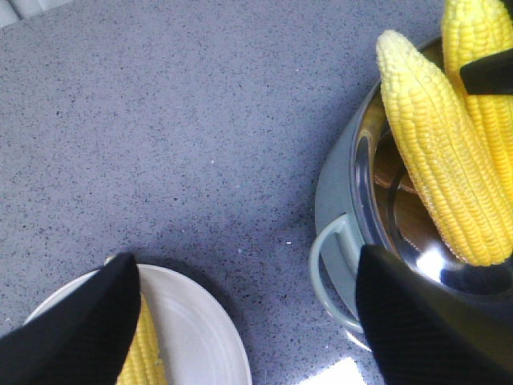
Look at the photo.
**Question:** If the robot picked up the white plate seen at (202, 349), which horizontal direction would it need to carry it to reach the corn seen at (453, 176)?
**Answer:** Right

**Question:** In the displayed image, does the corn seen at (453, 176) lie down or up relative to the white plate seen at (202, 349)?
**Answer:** Up

